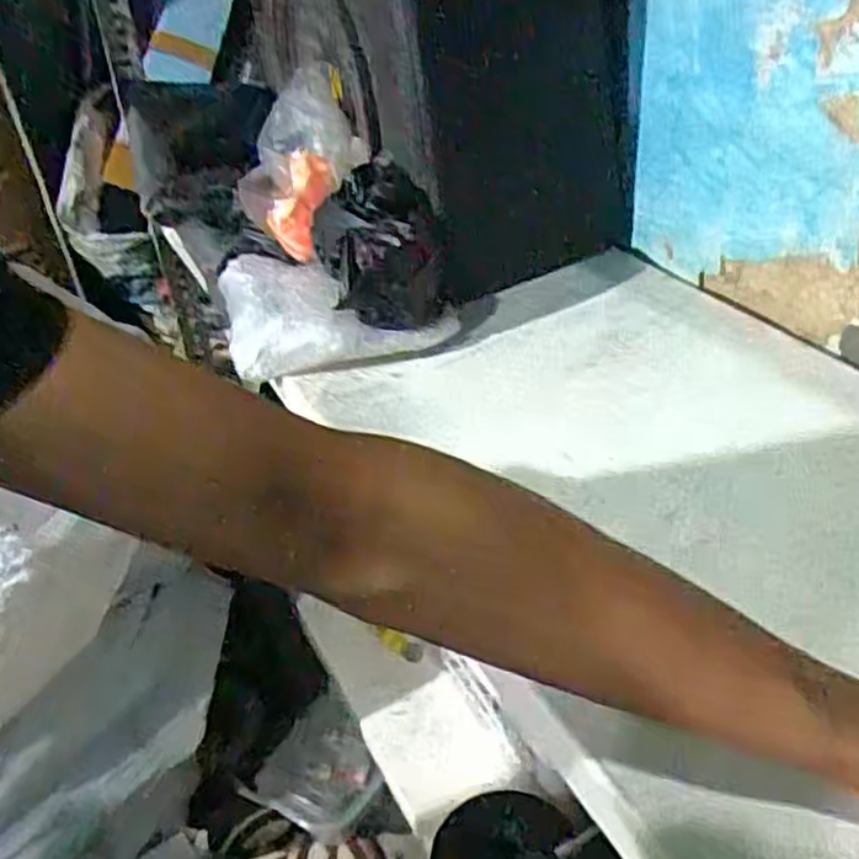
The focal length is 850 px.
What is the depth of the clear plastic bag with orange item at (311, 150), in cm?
87.5
